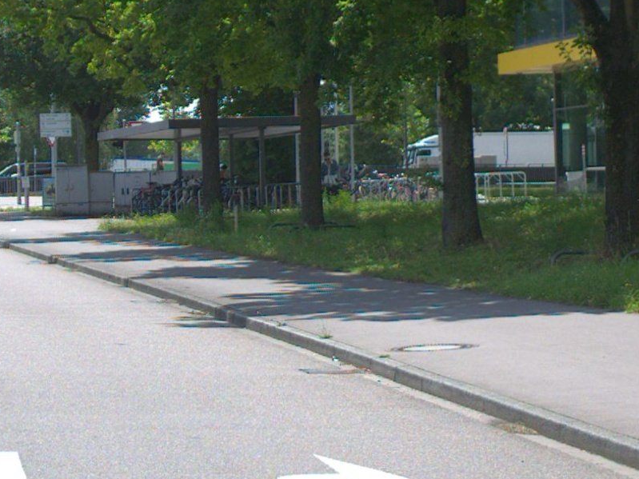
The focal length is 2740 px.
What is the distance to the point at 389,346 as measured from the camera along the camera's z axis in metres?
23.9

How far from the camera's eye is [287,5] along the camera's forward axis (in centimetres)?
4816

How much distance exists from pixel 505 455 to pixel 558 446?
67cm

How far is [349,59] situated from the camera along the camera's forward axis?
45.7 meters

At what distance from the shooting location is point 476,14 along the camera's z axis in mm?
43967

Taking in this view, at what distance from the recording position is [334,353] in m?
25.0

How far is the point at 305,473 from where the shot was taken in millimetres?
14508

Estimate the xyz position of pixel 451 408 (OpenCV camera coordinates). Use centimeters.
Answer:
(91, 116, 1907)

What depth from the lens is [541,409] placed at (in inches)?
695

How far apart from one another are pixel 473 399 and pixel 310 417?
1724mm

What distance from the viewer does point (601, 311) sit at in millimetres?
27273

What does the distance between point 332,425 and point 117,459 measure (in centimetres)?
249

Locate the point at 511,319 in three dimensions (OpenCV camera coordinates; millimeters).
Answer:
(1844, 766, 26614)

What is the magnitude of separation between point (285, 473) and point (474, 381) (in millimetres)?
5630

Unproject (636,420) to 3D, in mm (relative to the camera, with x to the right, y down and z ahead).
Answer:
(1886, 1072, 16552)

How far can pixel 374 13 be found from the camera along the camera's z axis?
1762 inches
